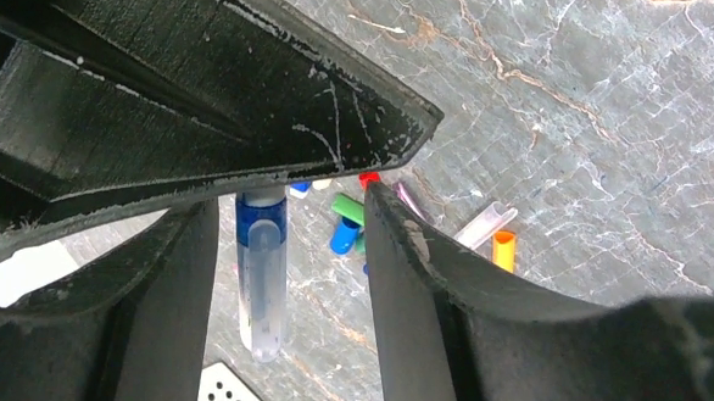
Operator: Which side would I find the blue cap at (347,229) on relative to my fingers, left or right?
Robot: right
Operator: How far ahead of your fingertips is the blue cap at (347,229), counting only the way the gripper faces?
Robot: around 9.8 centimeters
